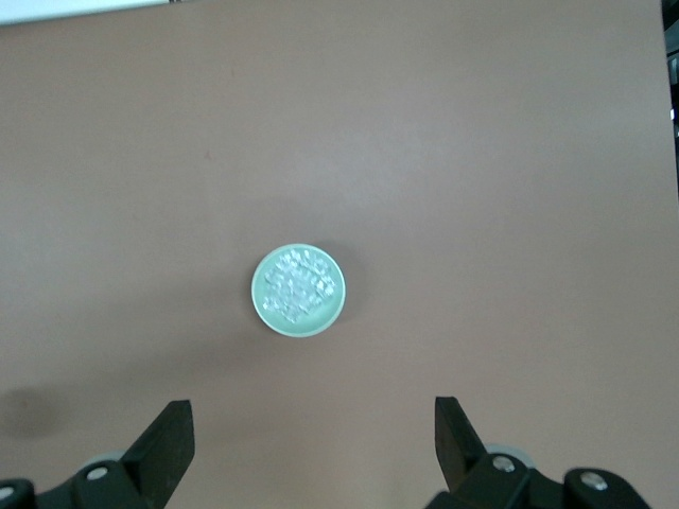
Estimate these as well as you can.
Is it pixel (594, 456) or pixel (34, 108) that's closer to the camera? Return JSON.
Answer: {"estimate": "pixel (34, 108)"}
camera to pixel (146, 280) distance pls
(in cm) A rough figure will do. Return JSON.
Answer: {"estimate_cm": 62}
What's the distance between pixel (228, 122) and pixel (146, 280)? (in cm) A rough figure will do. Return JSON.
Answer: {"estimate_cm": 27}
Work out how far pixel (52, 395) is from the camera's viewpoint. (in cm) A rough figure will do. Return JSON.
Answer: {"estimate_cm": 63}
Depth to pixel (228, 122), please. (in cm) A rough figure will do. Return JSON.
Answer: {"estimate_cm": 61}
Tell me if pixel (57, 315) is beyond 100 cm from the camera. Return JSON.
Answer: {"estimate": false}
